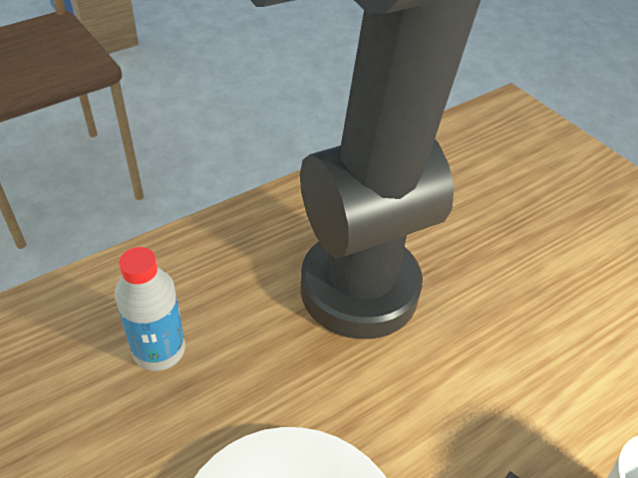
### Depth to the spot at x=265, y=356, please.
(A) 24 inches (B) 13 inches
A

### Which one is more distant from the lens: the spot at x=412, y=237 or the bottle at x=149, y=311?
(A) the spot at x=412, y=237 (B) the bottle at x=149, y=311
A

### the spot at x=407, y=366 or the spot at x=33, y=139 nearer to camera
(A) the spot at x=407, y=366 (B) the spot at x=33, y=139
A

